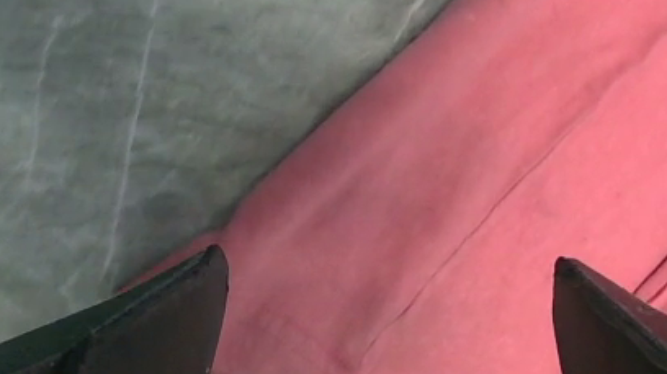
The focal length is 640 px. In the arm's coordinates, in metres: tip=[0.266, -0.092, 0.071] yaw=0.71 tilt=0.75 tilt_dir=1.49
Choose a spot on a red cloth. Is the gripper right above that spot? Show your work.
Red cloth: at (649, 98)
Spot straight below the gripper: (286, 187)
Gap right in the picture ≈ 0.165 m
Gap up in the picture ≈ 0.008 m
Picture right, in the arm's axes = (cos(yaw), sin(yaw)) = (cos(0.71), sin(0.71)) = (0.758, 0.652)
Picture up, in the arm's axes = (-sin(yaw), cos(yaw)) = (-0.652, 0.758)
Move = gap right · picture right + gap up · picture up = 0.165 · (0.758, 0.652) + 0.008 · (-0.652, 0.758) = (0.120, 0.114) m
Target = tip + move = (0.266, -0.092) + (0.120, 0.114) = (0.386, 0.022) m
Distance to move = √(0.120² + 0.114²) = 0.166 m
Lined up (within 0.02 m)? 0.166 ≥ 0.02, so no
